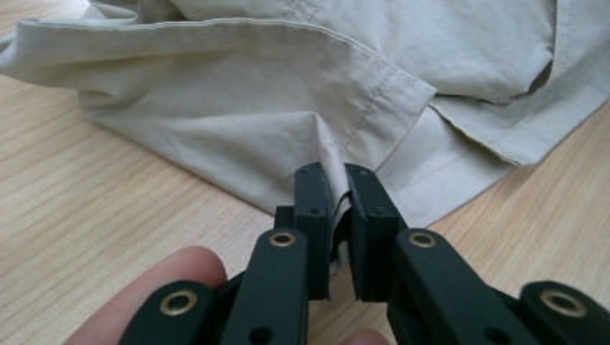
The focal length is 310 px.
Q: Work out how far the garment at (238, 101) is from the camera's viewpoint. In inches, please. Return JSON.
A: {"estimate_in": 4.3}
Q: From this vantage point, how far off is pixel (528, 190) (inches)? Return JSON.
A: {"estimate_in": 4.8}
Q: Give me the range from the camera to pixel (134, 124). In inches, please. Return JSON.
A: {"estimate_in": 4.4}
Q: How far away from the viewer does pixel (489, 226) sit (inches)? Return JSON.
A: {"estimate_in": 4.5}
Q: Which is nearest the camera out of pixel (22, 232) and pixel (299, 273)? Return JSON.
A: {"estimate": "pixel (299, 273)"}
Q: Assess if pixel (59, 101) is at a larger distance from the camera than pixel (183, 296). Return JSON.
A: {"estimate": true}
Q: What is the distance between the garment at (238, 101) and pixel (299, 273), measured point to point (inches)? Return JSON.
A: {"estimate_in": 2.8}
